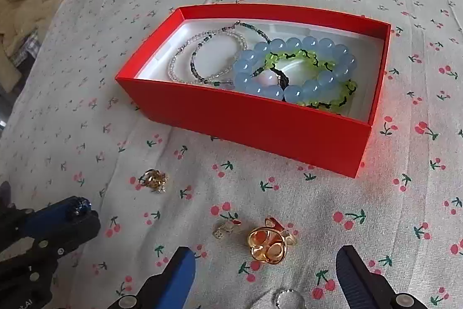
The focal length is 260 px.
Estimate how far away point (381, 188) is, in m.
0.14
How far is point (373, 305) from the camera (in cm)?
7.1
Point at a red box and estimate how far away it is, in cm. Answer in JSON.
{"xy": [324, 140], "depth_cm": 12.8}
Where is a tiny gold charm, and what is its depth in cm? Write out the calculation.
Pixel: (268, 241)
Edges: (254, 259), (284, 227)
Apparent span = √((284 − 254)² + (259 − 227)²) = 44 px
Physical span ≈ 2.6 cm
Distance from the camera = focal length × physical span ÷ apparent span = 260 × 2.6 ÷ 44 = 15.4 cm
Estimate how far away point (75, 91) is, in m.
0.24
